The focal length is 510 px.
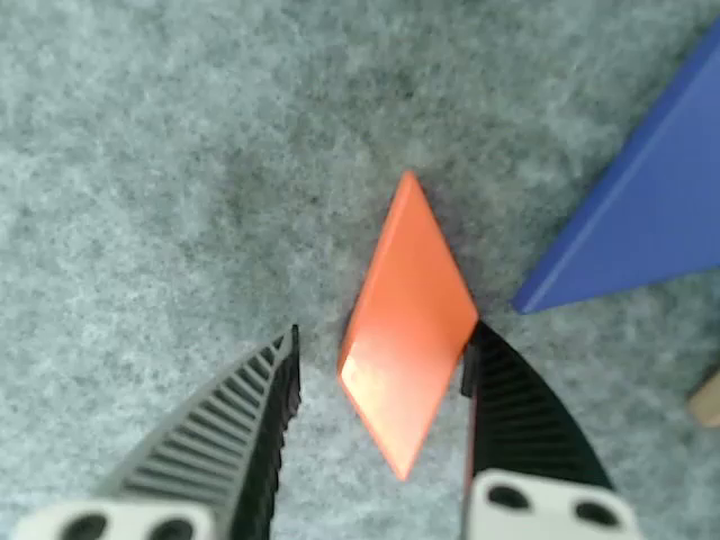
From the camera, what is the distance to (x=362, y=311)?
10.1 cm

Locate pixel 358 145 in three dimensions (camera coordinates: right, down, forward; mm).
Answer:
(2, -23, 98)

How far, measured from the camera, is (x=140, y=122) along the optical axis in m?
0.097

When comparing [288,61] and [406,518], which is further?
[406,518]

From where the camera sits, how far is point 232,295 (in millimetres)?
108

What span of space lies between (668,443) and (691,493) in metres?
0.019

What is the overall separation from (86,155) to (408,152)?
6.2cm

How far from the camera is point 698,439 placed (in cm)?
12.4

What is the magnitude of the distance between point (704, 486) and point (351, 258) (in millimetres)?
110

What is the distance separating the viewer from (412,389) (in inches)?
4.23

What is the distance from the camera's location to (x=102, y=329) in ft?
0.363

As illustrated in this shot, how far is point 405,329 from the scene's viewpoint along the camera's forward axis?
10.3cm

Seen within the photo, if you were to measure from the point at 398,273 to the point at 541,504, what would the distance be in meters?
0.046

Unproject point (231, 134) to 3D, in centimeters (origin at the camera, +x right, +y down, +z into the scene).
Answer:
(-2.2, -2.5, 9.8)

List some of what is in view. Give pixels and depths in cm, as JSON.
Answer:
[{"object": "orange parallelogram", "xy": [407, 325], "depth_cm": 10.3}]

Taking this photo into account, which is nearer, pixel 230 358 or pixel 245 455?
pixel 245 455

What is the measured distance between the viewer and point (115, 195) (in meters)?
0.102
